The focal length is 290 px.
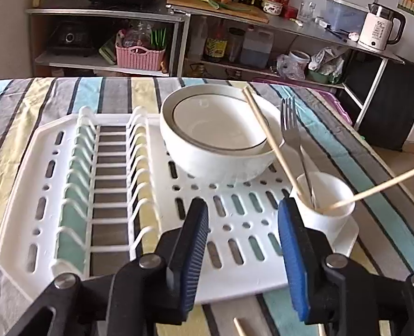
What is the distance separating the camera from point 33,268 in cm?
22.1

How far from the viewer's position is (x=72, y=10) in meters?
0.955

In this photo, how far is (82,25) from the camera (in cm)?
113.8

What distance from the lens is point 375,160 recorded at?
45.4 cm

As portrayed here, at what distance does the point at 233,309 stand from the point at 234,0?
153.4cm

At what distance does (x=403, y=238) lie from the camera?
323 millimetres

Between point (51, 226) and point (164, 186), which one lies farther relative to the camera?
point (164, 186)

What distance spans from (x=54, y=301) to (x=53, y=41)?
4.741 feet

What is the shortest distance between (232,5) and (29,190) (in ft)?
3.895

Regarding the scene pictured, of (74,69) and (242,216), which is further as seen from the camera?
(74,69)

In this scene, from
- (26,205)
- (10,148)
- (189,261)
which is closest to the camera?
(189,261)

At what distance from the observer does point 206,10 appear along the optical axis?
102.4 cm

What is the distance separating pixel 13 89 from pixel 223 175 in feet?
1.431

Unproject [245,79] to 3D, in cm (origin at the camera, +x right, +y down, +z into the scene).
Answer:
(22.0, -51.3, 159.7)

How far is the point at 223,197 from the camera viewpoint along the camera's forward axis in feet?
1.115

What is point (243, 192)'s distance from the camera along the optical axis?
34.9cm

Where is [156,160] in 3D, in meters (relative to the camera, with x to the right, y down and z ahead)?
(-0.065, -0.009, 0.366)

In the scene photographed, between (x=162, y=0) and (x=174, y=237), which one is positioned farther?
(x=162, y=0)

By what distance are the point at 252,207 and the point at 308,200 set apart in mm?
81

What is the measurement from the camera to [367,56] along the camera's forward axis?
55.67 inches

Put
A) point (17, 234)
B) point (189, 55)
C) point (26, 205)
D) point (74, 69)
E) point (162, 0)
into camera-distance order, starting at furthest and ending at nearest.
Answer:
point (189, 55)
point (74, 69)
point (162, 0)
point (26, 205)
point (17, 234)

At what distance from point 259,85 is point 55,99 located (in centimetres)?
42.0

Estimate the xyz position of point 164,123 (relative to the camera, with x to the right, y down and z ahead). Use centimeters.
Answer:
(-4.6, -4.7, 30.6)
